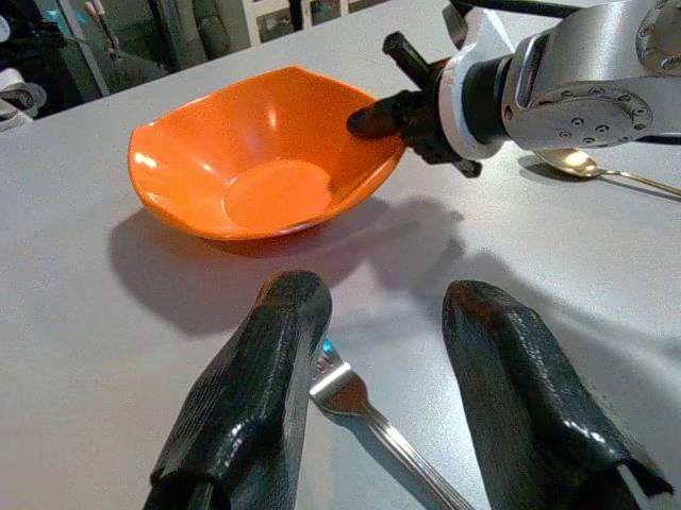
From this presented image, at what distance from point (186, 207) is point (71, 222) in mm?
110

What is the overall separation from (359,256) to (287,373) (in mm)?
213

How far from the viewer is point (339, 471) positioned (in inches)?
6.76

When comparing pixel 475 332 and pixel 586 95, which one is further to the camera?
pixel 586 95

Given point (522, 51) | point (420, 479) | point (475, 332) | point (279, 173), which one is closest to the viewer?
point (475, 332)

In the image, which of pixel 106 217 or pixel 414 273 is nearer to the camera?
pixel 414 273

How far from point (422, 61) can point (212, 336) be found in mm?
200

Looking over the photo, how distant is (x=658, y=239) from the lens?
259mm

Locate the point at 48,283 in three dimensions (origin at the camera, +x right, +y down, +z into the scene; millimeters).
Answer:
(-195, 19, 283)

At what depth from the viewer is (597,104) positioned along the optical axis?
0.619ft

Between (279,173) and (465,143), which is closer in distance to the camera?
(465,143)

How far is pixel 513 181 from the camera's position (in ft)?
1.05

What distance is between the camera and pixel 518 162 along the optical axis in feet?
1.12

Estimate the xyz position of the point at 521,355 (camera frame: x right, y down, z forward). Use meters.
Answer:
(0.027, 0.015, 0.065)

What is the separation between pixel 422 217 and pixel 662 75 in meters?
0.15

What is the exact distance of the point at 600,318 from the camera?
221 millimetres

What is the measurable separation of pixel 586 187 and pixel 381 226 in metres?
0.15

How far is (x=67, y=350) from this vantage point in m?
0.24

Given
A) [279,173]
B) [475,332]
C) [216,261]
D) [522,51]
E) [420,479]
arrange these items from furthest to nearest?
1. [279,173]
2. [216,261]
3. [522,51]
4. [420,479]
5. [475,332]

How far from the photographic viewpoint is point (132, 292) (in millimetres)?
268

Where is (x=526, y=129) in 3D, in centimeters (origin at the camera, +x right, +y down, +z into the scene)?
(9.3, -6.3, 21.8)

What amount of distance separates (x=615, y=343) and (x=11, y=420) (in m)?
0.29

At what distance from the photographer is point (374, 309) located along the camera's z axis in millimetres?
239
